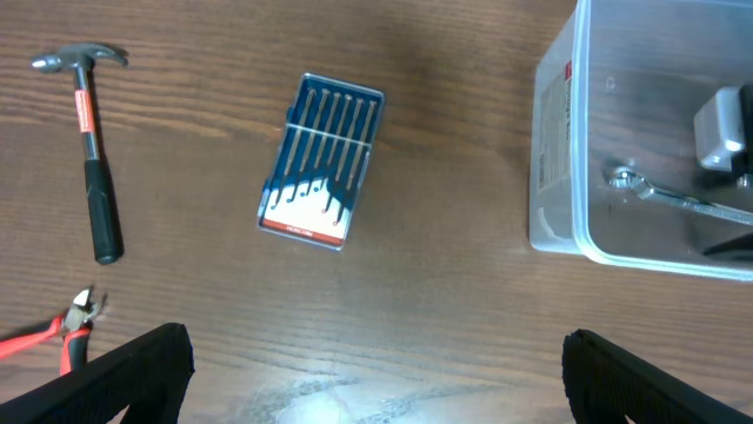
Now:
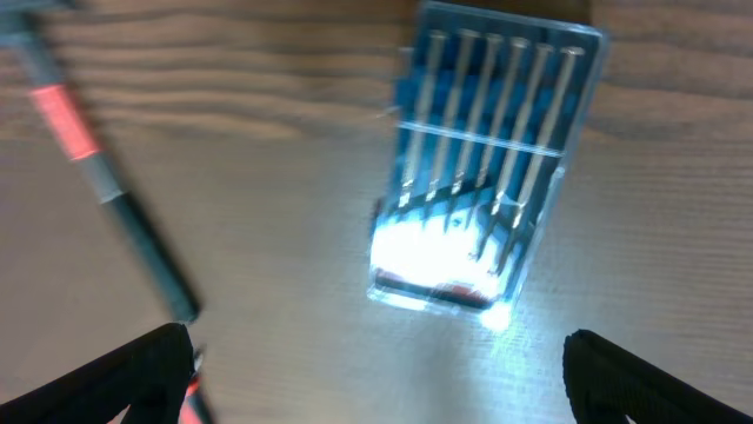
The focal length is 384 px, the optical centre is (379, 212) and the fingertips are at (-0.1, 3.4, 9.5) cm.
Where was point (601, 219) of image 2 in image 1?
[395, 191]
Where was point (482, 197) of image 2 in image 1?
[330, 170]
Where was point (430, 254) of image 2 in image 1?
[298, 208]
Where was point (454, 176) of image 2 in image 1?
[315, 158]
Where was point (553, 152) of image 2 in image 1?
[366, 144]
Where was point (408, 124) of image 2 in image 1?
[294, 125]
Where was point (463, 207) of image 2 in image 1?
[319, 177]
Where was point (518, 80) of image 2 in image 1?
[348, 114]
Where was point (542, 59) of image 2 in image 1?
[359, 105]
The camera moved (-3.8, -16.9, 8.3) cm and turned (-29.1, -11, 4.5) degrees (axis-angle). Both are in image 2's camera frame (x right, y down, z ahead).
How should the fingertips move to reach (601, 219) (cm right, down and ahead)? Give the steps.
In image 1: (395, 191)
Lens distortion: small
Corrected for the turn = (395, 191) rotated by (29.1, 11, -4.5) degrees = (471, -40)
Parallax in y = -40 − 219 = -259 px
Pixels from centre = -40 − 212 = -252 px
Depth = (focal length × move down − pixels from centre × move ahead) / parallax = (384 × (-16.9) − (-252) × 8.3) / (-259) = (-6489.6 − (-2091.6)) / (-259) = -4398 / (-259) = 17.0 cm
Right of the camera ≈ 10.0 cm
Down from the camera ≈ 0.3 cm
Offset = (right, down, depth) − fingertips = (10.0, 0.3, 17.0) − (-0.1, 3.4, 9.5) = (10.1, -3.1, 7.5) cm
Between the fingers? no
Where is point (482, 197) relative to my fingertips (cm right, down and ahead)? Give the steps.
In image 1: (330, 170)
Lens distortion: small
Corrected for the turn = (330, 170) rotated by (29.1, 11, -4.5) degrees = (390, -57)
Parallax in y = -57 − 197 = -254 px
Pixels from centre = -57 − 212 = -269 px
Depth = (focal length × move down − pixels from centre × move ahead) / parallax = (384 × (-16.9) − (-269) × 8.3) / (-254) = (-6489.6 − (-2232.7)) / (-254) = -4256.9 / (-254) = 16.8 cm
Right of the camera = (x − centre x) × depth / focal length = (482 − 379) × 16.8 / 384 = 4.5 cm
Down from the camera = (y − centre y) × depth / focal length = (197 − 212) × 16.8 / 384 = -0.7 cm
Offset = (right, down, depth) − fingertips = (4.5, -0.7, 16.8) − (-0.1, 3.4, 9.5) = (4.6, -4.1, 7.3) cm
Between the fingers? no
